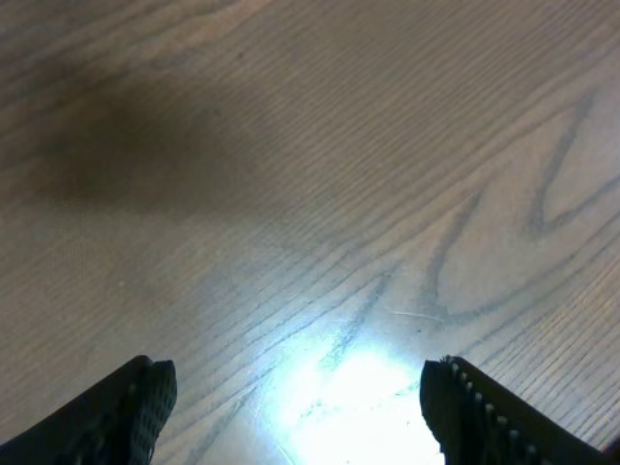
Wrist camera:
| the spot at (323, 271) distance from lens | 26.4 cm |
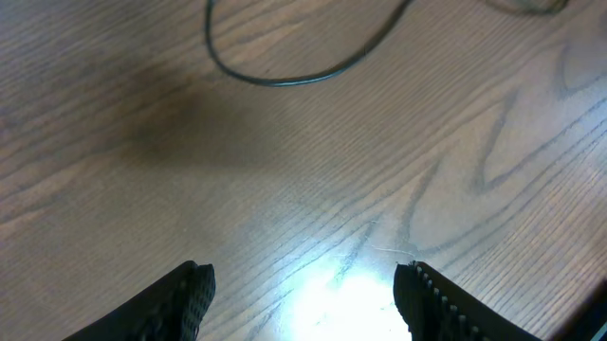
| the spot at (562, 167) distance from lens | 31.0 cm |
